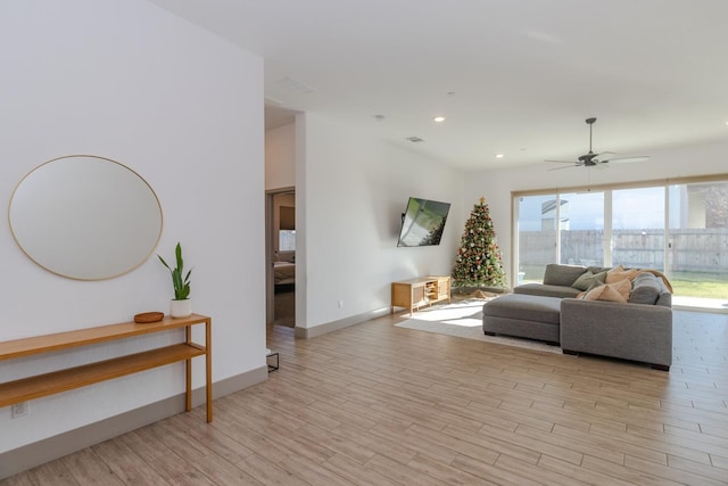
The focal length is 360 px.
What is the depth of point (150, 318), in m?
2.566
